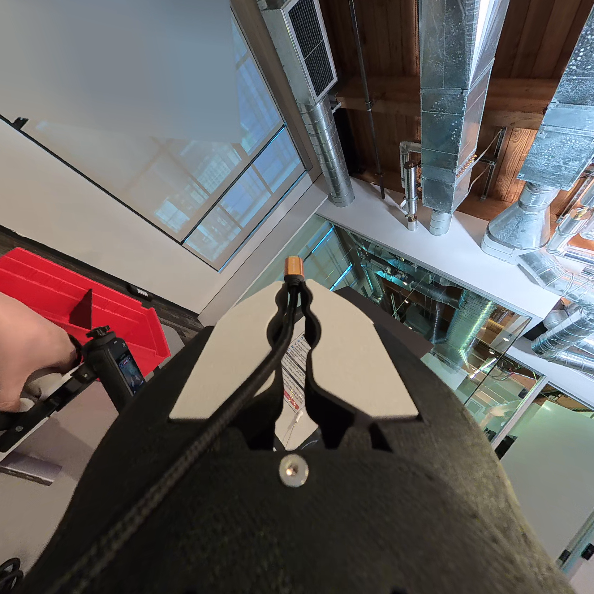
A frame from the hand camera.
depth at the surface at column 9, row 165 (meters) = 1.90
the surface at column 138, row 292 camera depth (meters) = 2.87
nearer item, the surface at column 43, row 299 vs the surface at column 536, row 502 = surface at column 43, row 299
camera-nearest of the surface at column 226, row 515 and the surface at column 258, row 111 = surface at column 226, row 515
the surface at column 335, row 119 distance from lens (meters) = 3.21
point-to-point distance the surface at column 9, row 165–the surface at column 226, row 515 (meters) = 3.04
line length the surface at column 335, row 119 to the surface at column 536, row 502 (meters) = 5.21
